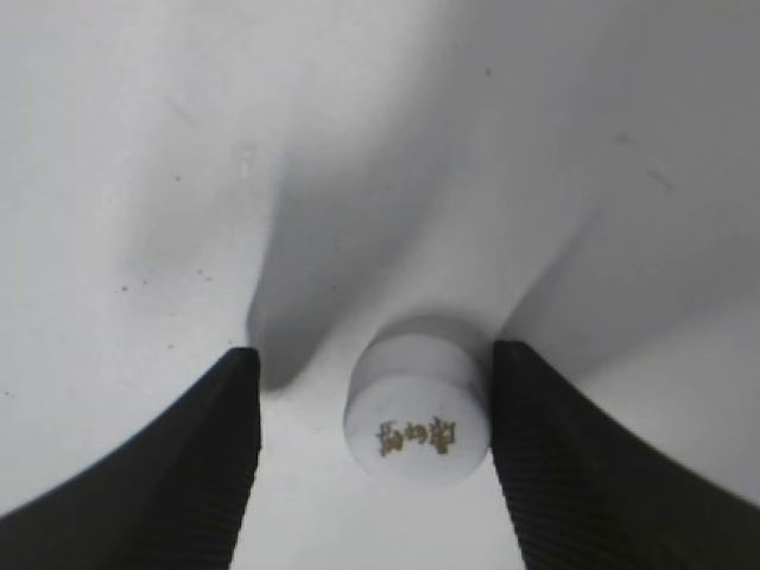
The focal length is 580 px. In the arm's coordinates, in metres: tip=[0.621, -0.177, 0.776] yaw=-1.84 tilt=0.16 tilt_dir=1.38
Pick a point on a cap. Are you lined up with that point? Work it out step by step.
Cap: at (418, 416)
Where the gripper would land: (377, 385)
Gap right in the picture ≈ 0.009 m
Gap up in the picture ≈ 0.004 m
Picture right, in the arm's axes = (cos(yaw), sin(yaw)) = (cos(-1.84), sin(-1.84)) = (-0.266, -0.964)
Picture up, in the arm's axes = (-sin(yaw), cos(yaw)) = (0.964, -0.266)
Move = gap right × picture right + gap up × picture up = 0.009 × (-0.266, -0.964) + 0.004 × (0.964, -0.266) = (0.001, -0.010) m
Goal = tip + move = (0.621, -0.177) + (0.001, -0.010) = (0.622, -0.187) m
Distance to move = √(0.001² + (-0.010)²) = 0.010 m
Lined up (within 0.02 m)? 0.010 < 0.02, so yes
